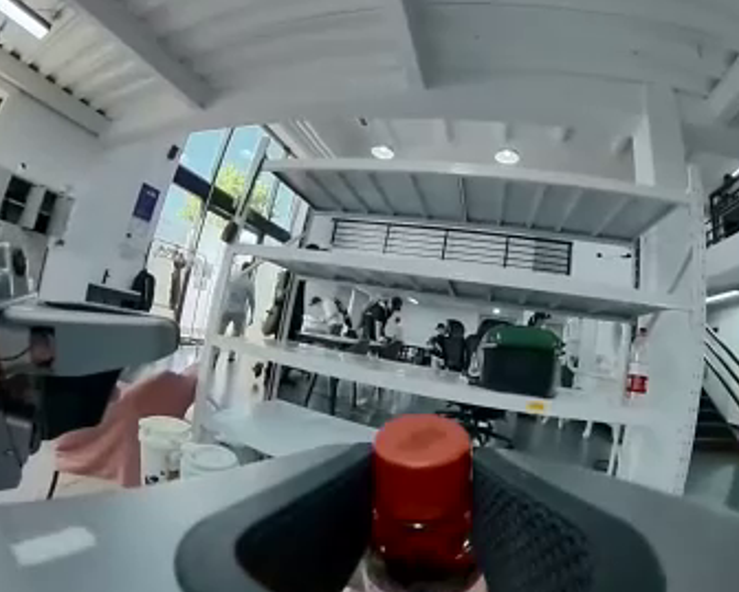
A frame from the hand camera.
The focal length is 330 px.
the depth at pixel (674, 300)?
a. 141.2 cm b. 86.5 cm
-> b
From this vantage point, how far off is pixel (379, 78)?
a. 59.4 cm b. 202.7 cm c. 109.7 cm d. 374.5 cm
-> b
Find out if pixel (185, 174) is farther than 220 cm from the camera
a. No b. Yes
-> b
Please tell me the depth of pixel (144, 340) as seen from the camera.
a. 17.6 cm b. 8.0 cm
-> a
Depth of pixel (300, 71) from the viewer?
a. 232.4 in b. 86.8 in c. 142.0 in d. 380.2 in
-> b
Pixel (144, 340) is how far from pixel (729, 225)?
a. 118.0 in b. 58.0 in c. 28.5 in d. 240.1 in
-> d
